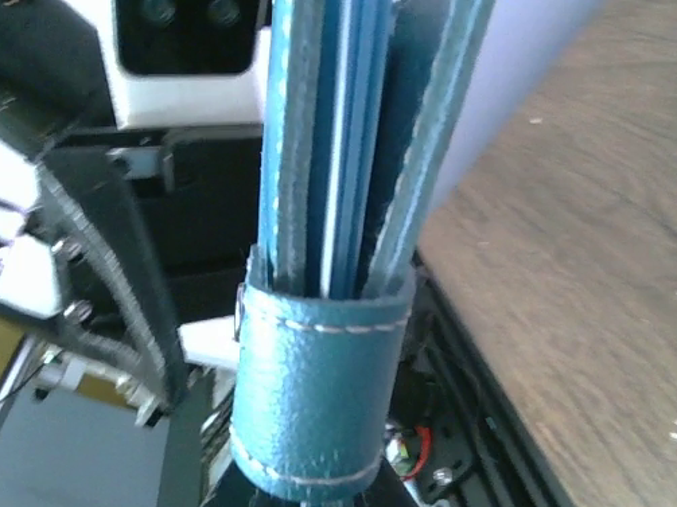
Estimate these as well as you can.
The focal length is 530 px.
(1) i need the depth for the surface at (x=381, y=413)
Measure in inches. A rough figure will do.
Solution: around 3 in
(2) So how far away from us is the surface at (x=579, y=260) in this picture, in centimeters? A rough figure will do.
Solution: around 47 cm
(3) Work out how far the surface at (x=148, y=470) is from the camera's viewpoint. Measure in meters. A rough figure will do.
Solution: around 3.16 m
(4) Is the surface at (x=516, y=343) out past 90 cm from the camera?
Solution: nope
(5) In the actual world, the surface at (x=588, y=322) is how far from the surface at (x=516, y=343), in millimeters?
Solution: around 72 mm
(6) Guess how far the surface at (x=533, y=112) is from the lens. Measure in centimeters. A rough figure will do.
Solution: around 63 cm
